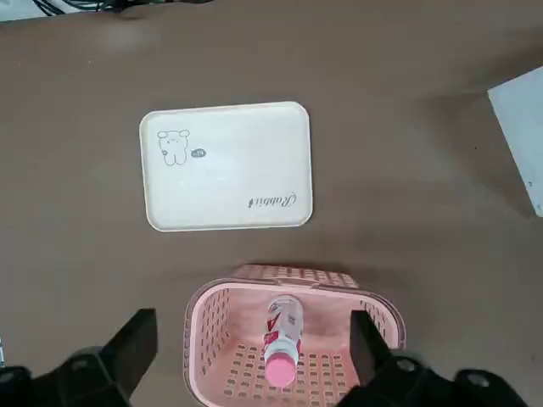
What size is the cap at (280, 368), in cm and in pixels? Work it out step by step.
Physical span ≈ 4.2 cm
Edges: (280, 352), (280, 387)
Apparent span = 387 - 352 = 35 px
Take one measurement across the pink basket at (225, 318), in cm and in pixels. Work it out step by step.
Physical span ≈ 30.0 cm
Edges: (184, 336), (405, 336)
Apparent span = 405 - 184 = 221 px
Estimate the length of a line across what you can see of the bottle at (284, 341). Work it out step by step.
Physical span ≈ 5.2 cm
Edges: (264, 339), (300, 343)
Apparent span = √((300 - 264)² + (343 - 339)²) = 36 px
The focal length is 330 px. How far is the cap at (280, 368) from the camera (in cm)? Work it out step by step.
Depth = focal length · physical span / apparent span = 330 · 4.2 / 35 = 39.6 cm
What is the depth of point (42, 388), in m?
0.095
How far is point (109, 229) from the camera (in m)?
0.634
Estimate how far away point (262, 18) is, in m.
0.574
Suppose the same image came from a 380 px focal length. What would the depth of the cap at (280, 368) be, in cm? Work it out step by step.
Depth = focal length · physical span / apparent span = 380 · 4.2 / 35 = 45.6 cm
